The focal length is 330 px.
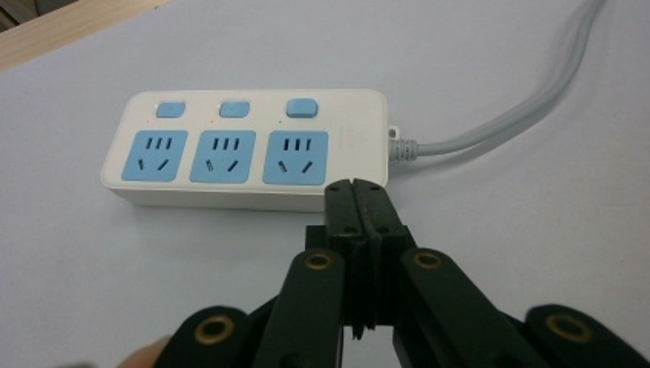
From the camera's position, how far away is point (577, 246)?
0.597 ft

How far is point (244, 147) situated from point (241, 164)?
11 millimetres

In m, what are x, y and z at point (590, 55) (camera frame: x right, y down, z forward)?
(0.191, -0.092, 0.237)

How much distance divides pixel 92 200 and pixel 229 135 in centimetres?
10.9

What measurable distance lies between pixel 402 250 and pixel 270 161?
0.118 metres

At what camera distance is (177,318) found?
0.601 feet

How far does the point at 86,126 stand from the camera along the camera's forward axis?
0.248 m

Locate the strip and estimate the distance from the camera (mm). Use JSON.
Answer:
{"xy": [250, 151], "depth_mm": 189}

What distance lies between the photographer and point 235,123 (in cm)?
19.8

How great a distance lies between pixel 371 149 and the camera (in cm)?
18.2

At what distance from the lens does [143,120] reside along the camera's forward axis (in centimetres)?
20.7

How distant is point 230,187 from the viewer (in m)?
0.181

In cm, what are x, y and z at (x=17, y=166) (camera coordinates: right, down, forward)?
(-22.1, -1.3, 23.8)

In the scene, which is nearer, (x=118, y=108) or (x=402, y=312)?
(x=402, y=312)

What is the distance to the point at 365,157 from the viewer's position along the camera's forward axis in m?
0.181

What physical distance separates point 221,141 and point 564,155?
20.9 centimetres

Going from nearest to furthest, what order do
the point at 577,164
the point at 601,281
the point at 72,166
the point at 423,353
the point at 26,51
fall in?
the point at 423,353
the point at 601,281
the point at 577,164
the point at 72,166
the point at 26,51

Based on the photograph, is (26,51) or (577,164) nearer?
(577,164)
